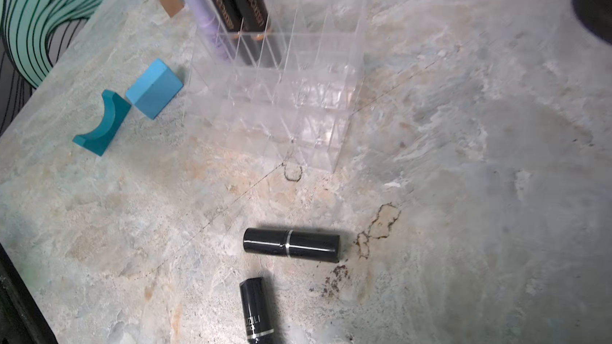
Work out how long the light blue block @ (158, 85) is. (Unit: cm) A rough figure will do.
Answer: Approx. 5 cm.
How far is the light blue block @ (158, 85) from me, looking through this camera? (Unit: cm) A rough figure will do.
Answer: Approx. 25 cm.
